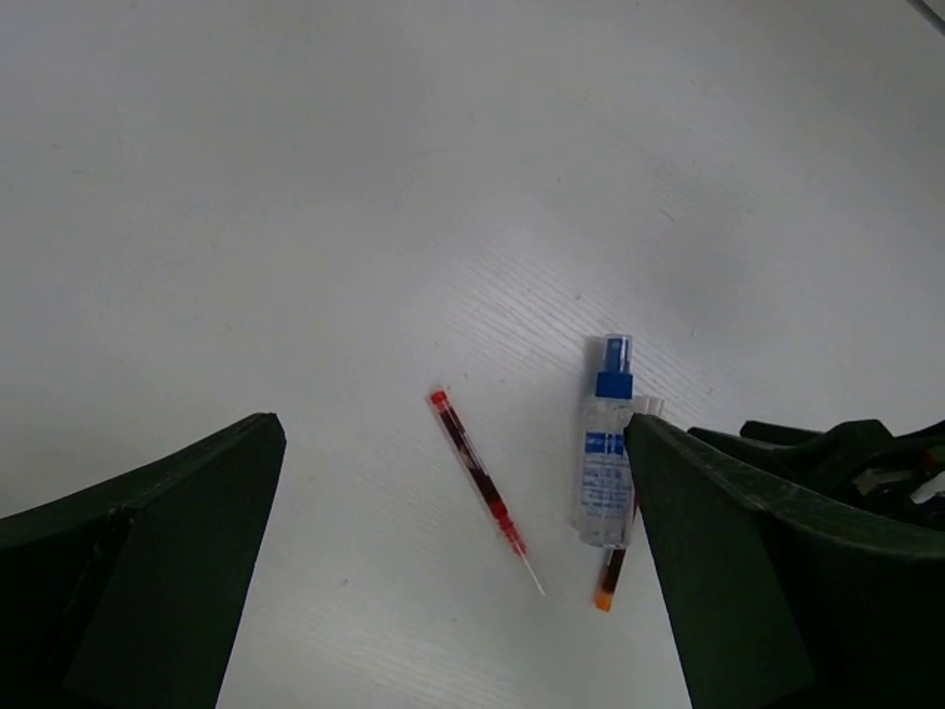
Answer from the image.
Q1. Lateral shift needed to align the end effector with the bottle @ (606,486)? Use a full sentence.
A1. The off-center distance of the bottle @ (606,486) from the gripper centerline is 8.5 centimetres right.

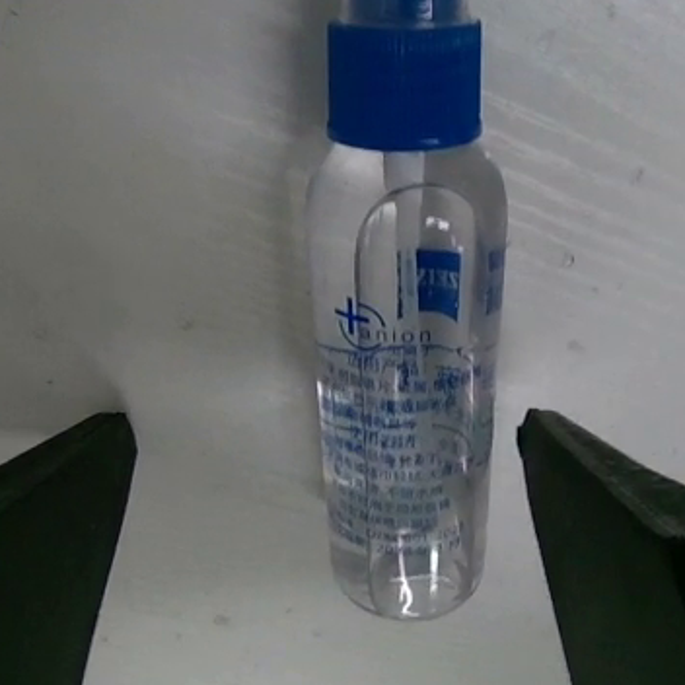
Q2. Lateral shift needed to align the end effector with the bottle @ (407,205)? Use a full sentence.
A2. The off-center distance of the bottle @ (407,205) from the gripper centerline is 1.4 centimetres right.

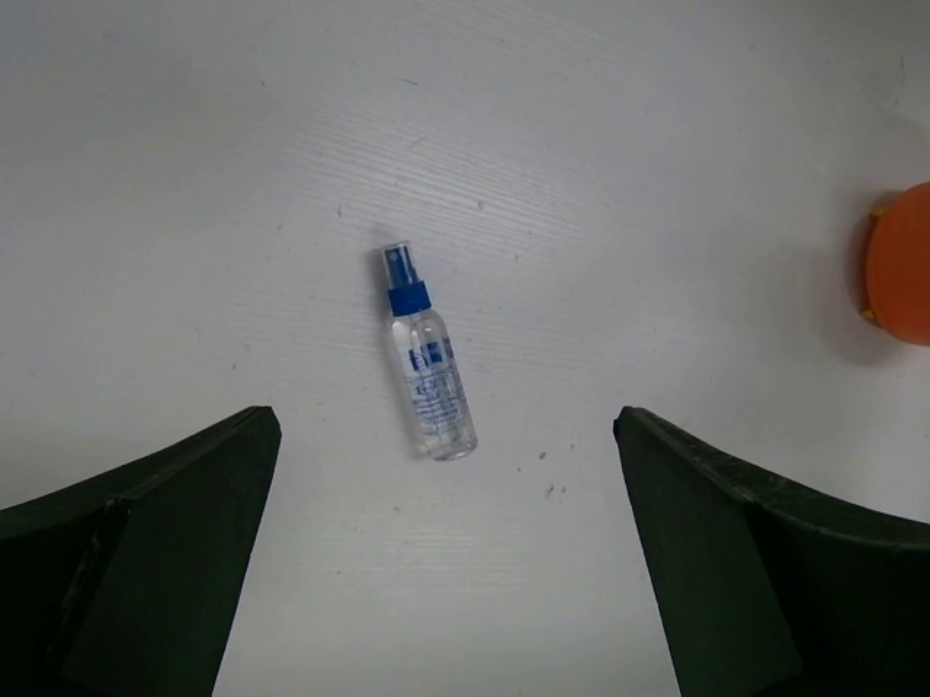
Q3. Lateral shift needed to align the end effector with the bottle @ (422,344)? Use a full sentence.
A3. The off-center distance of the bottle @ (422,344) from the gripper centerline is 2.1 centimetres left.

